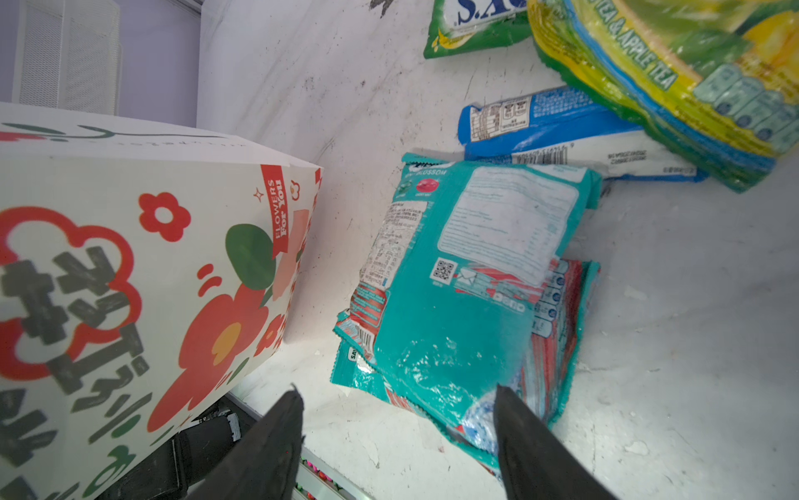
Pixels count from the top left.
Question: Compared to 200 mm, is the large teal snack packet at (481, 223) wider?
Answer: No.

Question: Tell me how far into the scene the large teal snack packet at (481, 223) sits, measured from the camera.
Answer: Approximately 15.3 cm.

